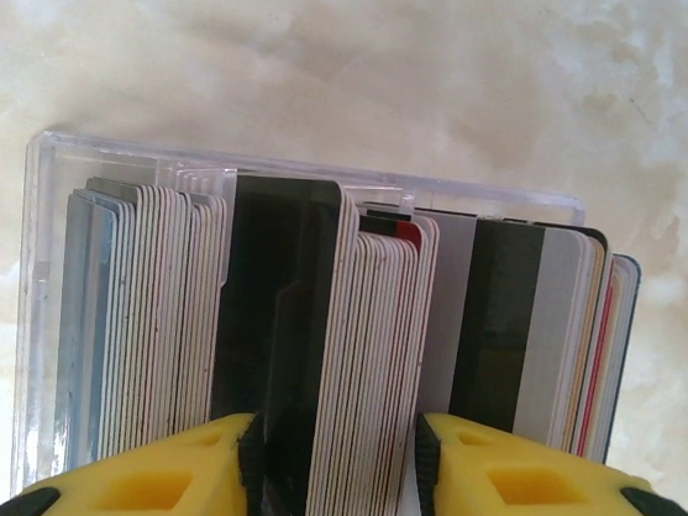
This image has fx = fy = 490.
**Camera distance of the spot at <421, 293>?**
0.084 m

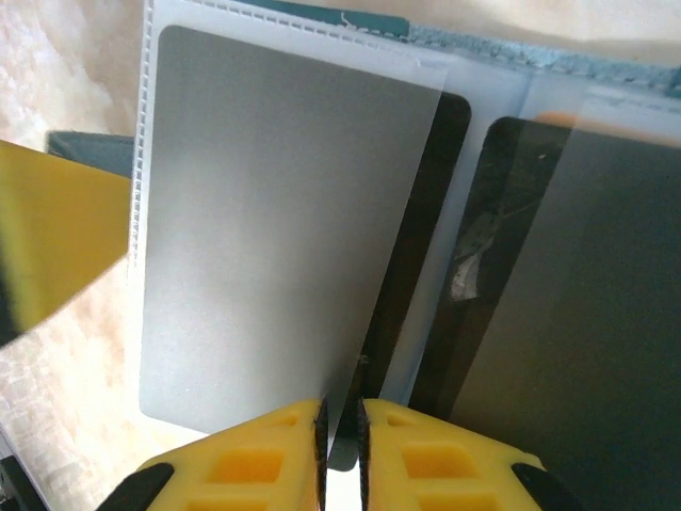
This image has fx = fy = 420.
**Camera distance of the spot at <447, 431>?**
0.073 m

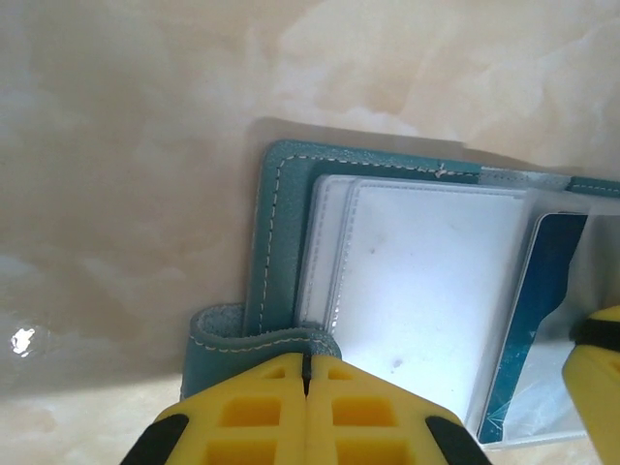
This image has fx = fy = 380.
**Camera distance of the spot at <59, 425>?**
0.089 m

